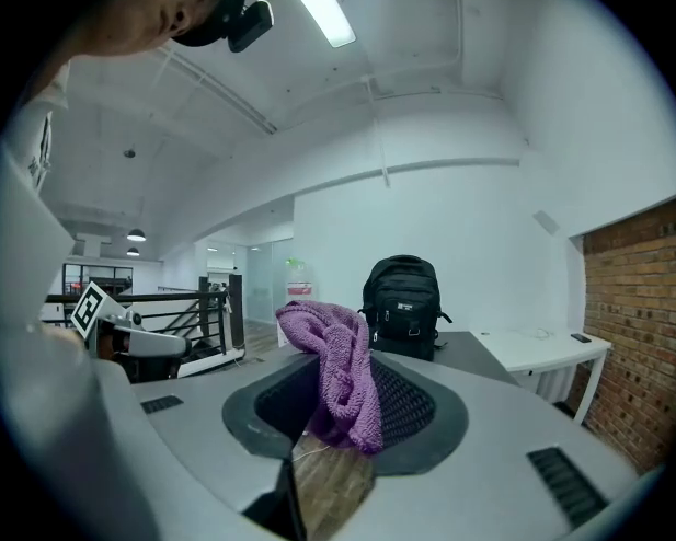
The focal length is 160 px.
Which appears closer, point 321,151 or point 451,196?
point 451,196

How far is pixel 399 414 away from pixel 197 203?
4.64 meters

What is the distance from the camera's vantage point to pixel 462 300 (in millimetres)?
1034

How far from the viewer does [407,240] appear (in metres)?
1.25

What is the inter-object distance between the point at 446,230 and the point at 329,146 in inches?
58.76

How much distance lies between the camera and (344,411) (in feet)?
0.27

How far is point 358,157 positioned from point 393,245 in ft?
3.13

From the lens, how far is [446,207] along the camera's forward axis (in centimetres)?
112.3

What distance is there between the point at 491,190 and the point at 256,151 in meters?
3.02

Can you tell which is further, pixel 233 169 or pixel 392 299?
pixel 233 169

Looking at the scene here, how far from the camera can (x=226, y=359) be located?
1944 millimetres

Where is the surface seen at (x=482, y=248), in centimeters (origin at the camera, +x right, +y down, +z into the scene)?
(108.2, -17.5, 99.0)

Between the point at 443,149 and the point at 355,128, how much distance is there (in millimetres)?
939

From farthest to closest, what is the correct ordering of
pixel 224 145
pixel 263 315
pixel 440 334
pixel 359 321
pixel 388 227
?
pixel 263 315 > pixel 224 145 > pixel 388 227 > pixel 440 334 > pixel 359 321

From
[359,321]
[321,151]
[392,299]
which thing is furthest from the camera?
[321,151]

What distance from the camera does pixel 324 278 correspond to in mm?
1529

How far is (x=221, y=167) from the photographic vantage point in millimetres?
2608

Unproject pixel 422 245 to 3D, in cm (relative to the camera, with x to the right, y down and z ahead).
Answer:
(65.6, -19.5, 119.2)

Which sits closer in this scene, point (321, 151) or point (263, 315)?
point (321, 151)

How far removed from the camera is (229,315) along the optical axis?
2197 millimetres

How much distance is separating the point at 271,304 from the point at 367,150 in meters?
3.88

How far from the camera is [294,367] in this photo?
0.08 metres

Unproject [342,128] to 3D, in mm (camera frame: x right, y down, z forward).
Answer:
(33, -1591, 1529)
